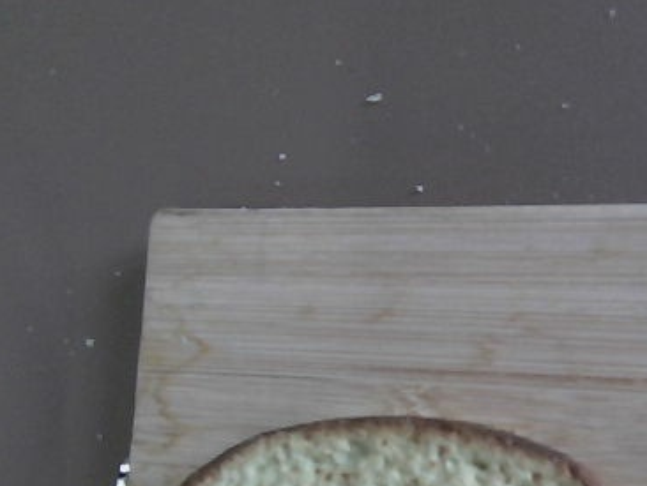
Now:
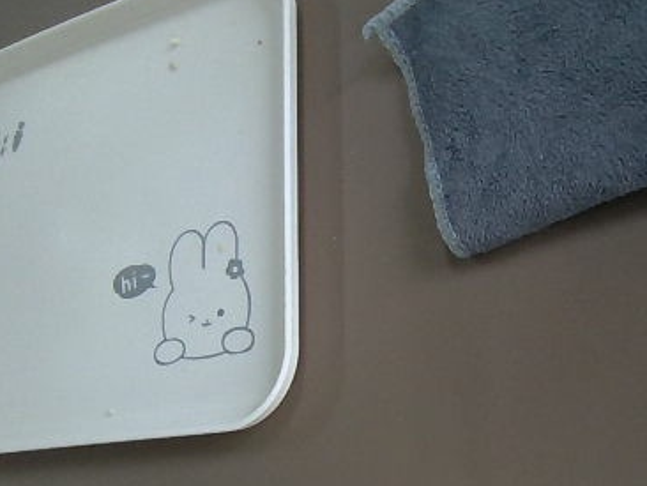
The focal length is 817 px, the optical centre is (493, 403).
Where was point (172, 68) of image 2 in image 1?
out of view
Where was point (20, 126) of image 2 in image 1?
out of view
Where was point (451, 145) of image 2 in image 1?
out of view
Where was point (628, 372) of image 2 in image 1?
out of view
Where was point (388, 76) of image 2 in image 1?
out of view
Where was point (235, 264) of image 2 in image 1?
out of view
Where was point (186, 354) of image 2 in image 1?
out of view
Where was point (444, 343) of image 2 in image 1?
out of view
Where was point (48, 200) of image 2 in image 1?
out of view
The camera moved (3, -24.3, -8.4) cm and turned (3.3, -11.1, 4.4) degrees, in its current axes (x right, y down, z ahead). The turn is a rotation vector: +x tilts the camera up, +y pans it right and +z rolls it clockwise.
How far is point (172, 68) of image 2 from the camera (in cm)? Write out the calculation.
In image 1: out of view, so can't triangulate
Depth ≈ 40.4 cm
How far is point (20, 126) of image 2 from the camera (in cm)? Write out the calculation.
In image 1: out of view, so can't triangulate
Depth ≈ 45.0 cm
